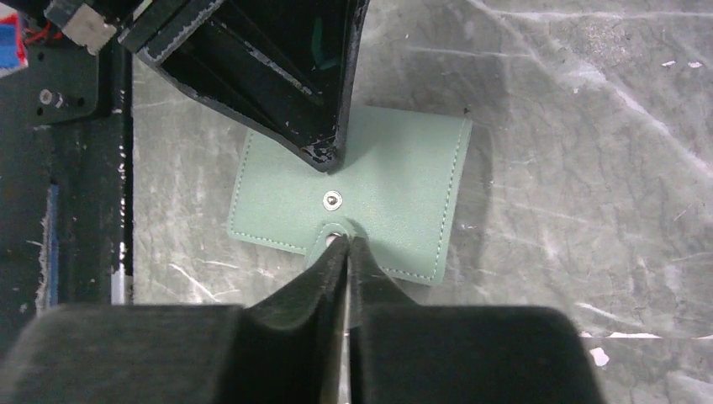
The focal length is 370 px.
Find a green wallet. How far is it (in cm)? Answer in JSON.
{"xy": [384, 201], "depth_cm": 15.7}
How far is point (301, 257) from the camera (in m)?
0.196
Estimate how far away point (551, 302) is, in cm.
15.8
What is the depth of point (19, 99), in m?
0.271
